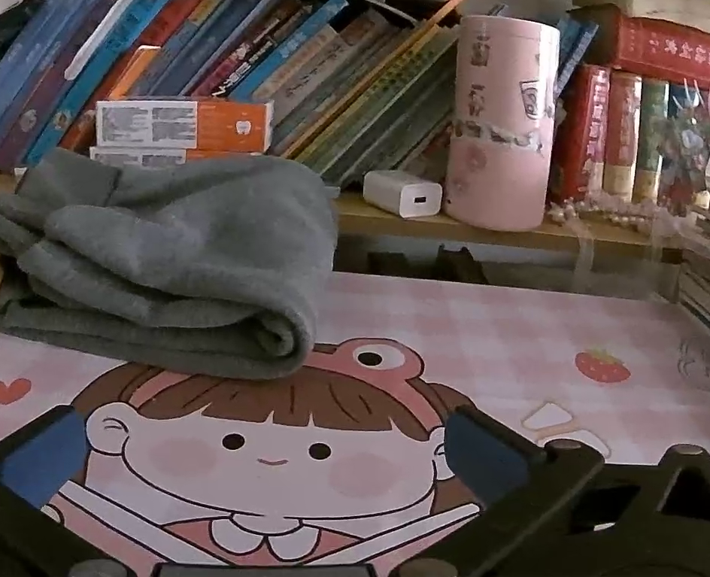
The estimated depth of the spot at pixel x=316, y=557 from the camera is 17.8cm.
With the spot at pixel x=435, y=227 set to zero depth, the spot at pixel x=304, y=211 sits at -10.6cm.
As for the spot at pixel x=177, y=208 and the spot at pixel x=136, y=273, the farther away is the spot at pixel x=177, y=208.
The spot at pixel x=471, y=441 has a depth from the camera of 11.4cm.
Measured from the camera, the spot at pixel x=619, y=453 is 24.4cm away.
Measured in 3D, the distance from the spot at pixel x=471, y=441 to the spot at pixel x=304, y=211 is 24.0cm.
